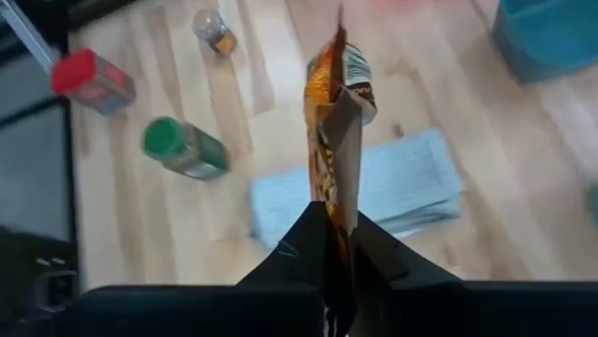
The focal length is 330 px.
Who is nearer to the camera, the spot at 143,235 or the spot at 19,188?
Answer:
the spot at 143,235
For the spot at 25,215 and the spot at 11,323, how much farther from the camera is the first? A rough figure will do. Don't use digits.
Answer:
four inches
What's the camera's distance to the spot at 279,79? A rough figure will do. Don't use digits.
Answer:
seventeen inches
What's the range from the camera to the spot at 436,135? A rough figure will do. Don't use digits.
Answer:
thirteen inches
